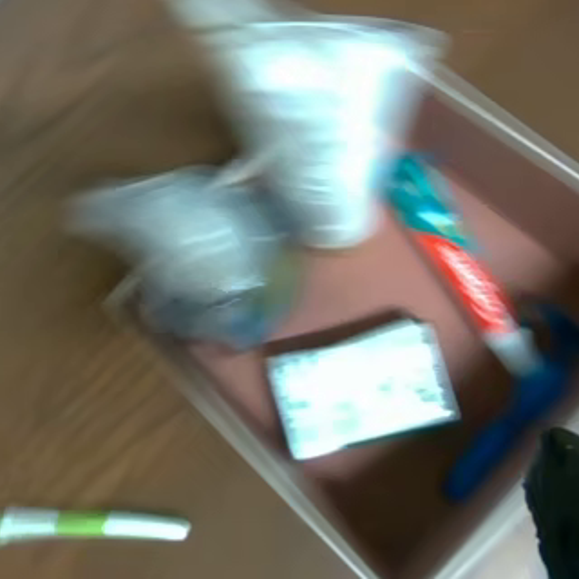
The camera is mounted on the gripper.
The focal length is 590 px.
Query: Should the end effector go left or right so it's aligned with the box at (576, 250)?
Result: right
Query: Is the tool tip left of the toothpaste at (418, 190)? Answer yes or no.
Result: yes
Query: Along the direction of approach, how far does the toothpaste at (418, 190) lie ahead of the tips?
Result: 26.1 cm
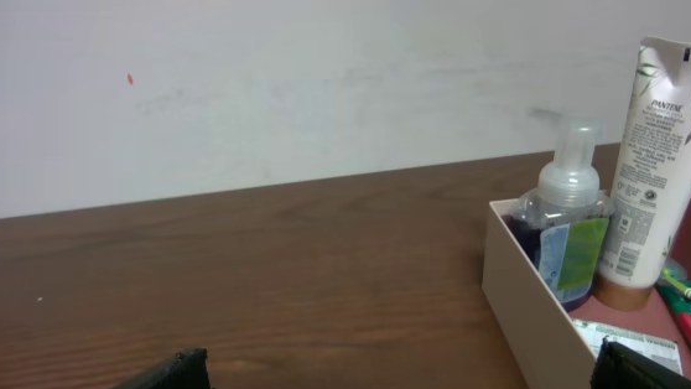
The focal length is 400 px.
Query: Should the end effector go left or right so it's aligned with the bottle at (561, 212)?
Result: right
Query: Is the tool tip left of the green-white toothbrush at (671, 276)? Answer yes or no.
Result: yes
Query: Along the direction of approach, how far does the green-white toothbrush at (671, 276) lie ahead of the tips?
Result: 22.1 cm
